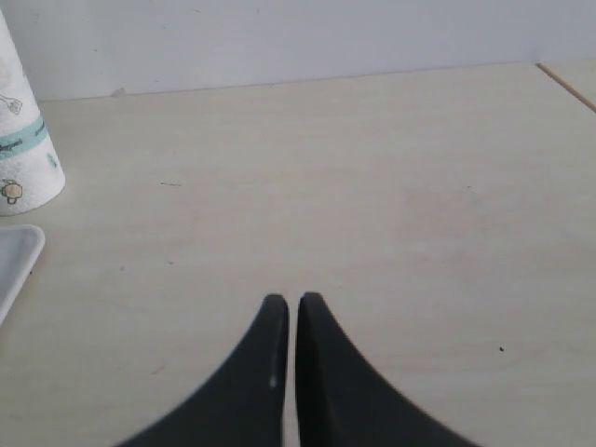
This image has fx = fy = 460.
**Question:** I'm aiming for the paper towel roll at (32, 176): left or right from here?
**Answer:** Left, that's it.

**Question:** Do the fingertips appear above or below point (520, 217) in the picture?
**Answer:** In the picture, the fingertips are below point (520, 217).

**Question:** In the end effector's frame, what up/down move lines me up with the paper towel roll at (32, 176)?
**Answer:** Move 5.6cm down.

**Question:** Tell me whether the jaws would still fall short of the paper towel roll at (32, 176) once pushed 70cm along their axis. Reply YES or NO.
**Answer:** NO.

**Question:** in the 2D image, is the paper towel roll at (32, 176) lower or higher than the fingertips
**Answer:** The paper towel roll at (32, 176) is higher in the 2D image.

